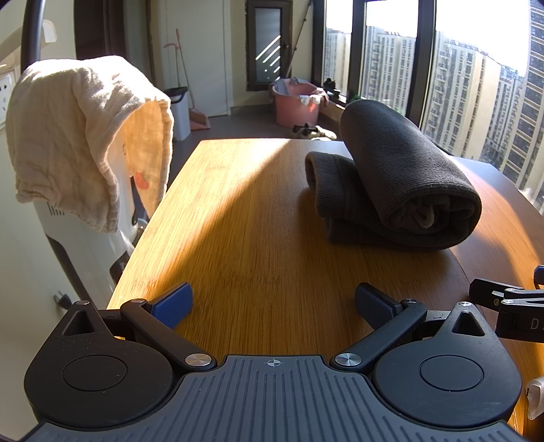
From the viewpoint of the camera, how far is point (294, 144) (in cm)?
31.9

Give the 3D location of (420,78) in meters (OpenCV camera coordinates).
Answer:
(0.785, -0.785, 1.022)

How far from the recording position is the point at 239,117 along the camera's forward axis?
6.638ft

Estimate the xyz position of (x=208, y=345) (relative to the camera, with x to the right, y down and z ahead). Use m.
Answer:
(-0.034, 0.062, 0.117)

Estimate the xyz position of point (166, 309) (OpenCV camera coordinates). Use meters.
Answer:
(-0.049, 0.039, 0.105)

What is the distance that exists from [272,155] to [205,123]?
1777mm

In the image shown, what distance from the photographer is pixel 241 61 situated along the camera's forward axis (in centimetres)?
187.3

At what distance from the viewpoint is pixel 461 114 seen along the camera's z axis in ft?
3.00

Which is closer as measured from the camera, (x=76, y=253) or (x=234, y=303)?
(x=234, y=303)

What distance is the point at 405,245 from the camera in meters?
0.17

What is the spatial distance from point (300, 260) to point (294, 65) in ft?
7.78

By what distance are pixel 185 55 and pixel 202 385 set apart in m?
2.23

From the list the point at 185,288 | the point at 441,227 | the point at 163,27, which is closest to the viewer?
the point at 185,288

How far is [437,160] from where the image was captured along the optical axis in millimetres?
139

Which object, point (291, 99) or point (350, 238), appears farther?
point (291, 99)

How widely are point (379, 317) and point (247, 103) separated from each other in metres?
2.36

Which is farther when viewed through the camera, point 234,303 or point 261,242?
point 261,242

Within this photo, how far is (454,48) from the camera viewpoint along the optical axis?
2.545ft

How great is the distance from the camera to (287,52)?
1.90 metres

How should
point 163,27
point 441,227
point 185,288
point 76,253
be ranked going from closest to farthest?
point 185,288, point 441,227, point 76,253, point 163,27

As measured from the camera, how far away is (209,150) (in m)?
0.30

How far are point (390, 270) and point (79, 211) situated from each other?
0.27 m

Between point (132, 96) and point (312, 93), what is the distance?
77.24 inches
